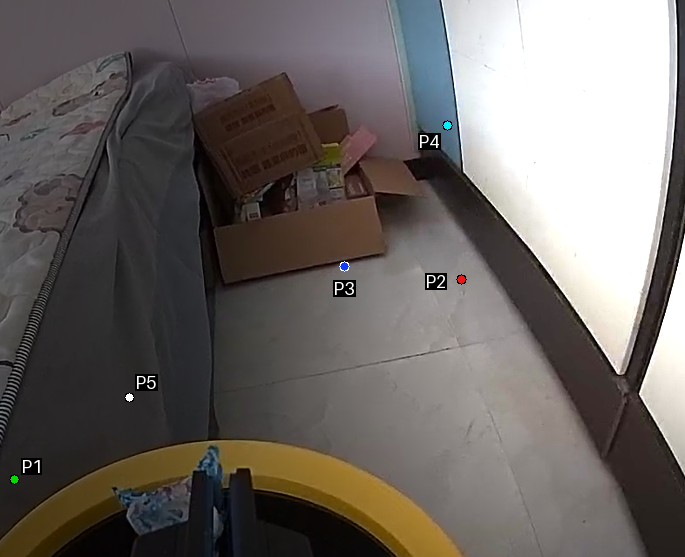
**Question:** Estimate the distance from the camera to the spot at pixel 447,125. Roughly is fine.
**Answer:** Somewhere near 1.3 meters.

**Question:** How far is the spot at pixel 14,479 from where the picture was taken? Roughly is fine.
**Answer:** Roughly 0.3 meters.

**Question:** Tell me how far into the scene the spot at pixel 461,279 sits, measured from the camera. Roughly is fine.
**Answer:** I'd estimate 1.3 meters.

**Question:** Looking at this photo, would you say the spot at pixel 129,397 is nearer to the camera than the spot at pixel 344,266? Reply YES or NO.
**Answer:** YES

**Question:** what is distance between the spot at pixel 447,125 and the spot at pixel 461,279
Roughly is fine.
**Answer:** It comes to 0.4 meters.

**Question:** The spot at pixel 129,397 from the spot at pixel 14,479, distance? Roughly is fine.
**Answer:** approx 0.2 meters

